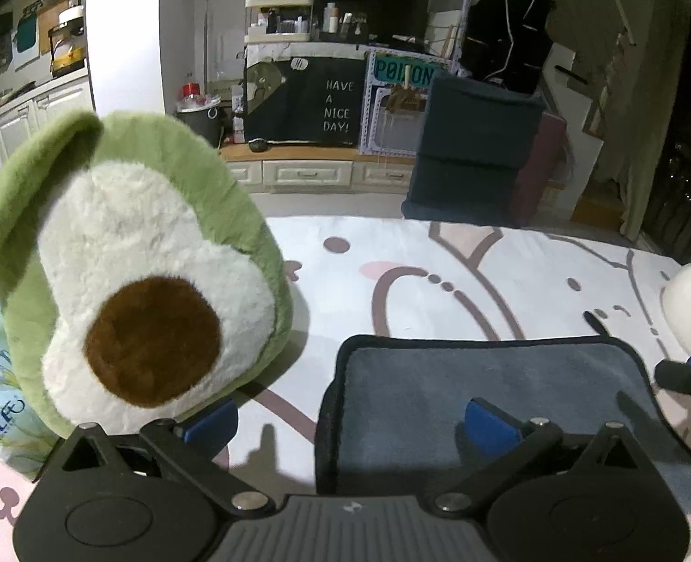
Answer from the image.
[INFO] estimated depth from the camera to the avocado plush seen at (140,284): 138 mm
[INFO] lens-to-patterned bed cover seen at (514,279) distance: 314 mm
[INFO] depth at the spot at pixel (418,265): 311 mm
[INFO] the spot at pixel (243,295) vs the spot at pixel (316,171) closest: The spot at pixel (243,295)
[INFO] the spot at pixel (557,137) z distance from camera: 1483 mm
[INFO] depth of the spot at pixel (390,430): 183 mm
